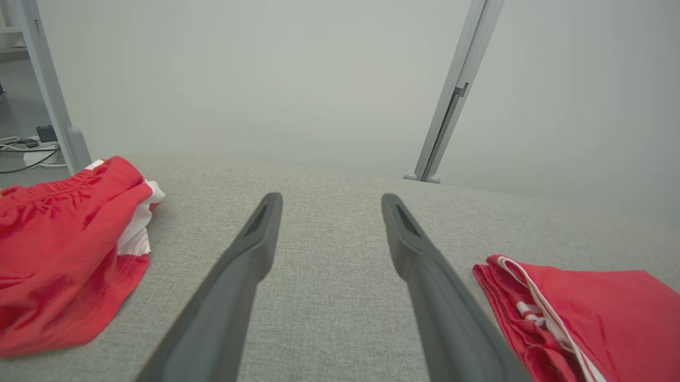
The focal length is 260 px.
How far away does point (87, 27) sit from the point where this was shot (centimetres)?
56.3 centimeters.

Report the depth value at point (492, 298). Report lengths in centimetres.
22.9 centimeters.

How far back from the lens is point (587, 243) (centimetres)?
33.5 centimeters.

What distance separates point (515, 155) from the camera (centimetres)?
70.6 centimeters.

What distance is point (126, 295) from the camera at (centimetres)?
18.9 centimeters.

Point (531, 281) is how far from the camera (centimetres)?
20.7 centimeters.

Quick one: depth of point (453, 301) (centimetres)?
6.3 centimeters.

